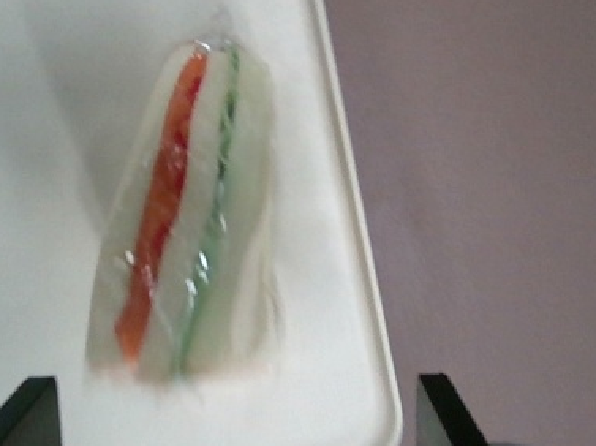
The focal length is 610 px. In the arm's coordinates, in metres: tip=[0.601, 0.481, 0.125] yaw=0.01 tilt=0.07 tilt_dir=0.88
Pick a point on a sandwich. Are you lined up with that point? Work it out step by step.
Sandwich: pixel (184, 220)
Spot straight below the gripper: (249, 280)
Gap right in the image ≈ -0.024 m
Gap up in the image ≈ 0.029 m
Image right, in the arm's axes = (cos(yaw), sin(yaw)) = (cos(0.01), sin(0.01)) = (1.000, 0.010)
Image up, in the arm's axes = (-sin(yaw), cos(yaw)) = (-0.010, 1.000)
Move = gap right × image right + gap up × image up = -0.024 × (1.000, 0.010) + 0.029 × (-0.010, 1.000) = (-0.024, 0.029) m
Target = tip + move = (0.601, 0.481) + (-0.024, 0.029) = (0.577, 0.510) m
Length of the move = √((-0.024)² + 0.029²) = 0.038 m
Lined up (within 0.02 m)? 0.038 ≥ 0.02, so no
